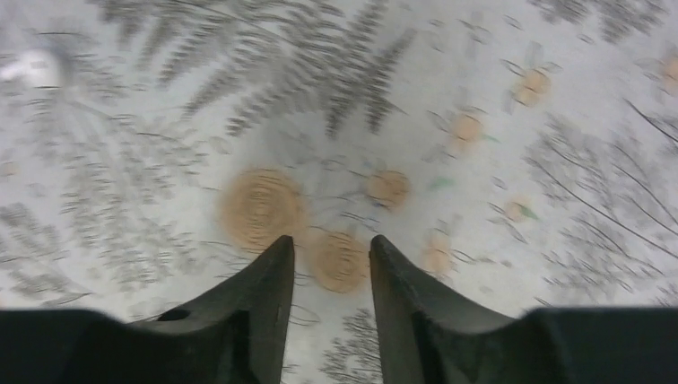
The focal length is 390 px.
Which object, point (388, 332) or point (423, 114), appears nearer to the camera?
point (388, 332)

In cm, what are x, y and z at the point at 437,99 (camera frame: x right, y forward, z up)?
(4.4, 17.3, 4.1)

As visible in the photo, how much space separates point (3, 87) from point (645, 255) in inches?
11.92

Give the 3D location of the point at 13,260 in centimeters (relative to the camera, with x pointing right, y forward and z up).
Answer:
(-15.4, 17.8, -3.2)

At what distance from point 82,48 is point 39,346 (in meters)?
0.190

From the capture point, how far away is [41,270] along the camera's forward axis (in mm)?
178

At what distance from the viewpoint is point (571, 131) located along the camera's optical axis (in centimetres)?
17.2

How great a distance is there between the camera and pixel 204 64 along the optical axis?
0.175m

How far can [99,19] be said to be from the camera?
0.176 m

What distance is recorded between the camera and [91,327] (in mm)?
32

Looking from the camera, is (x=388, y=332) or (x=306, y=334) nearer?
(x=388, y=332)

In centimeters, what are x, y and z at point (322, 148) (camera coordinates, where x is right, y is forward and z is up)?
(-0.7, 17.4, 1.9)

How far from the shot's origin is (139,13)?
0.577 ft

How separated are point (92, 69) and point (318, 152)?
0.112 m

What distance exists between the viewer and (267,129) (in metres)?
0.175

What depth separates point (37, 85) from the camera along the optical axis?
17.7 cm

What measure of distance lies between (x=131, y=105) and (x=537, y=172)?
0.611ft

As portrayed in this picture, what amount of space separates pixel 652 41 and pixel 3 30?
29.4cm

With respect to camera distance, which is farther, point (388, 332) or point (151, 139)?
point (151, 139)

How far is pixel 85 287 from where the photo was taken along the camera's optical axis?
6.99 inches

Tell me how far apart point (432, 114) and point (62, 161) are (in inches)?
6.76
